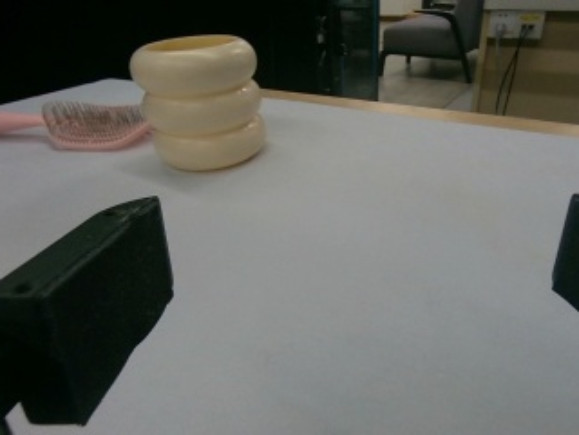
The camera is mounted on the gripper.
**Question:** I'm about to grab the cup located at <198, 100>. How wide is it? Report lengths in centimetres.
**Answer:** ~10.1 centimetres

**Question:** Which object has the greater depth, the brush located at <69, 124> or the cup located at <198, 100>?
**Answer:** The brush

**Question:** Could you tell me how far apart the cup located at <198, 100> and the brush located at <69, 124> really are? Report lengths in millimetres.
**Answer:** ~208 millimetres

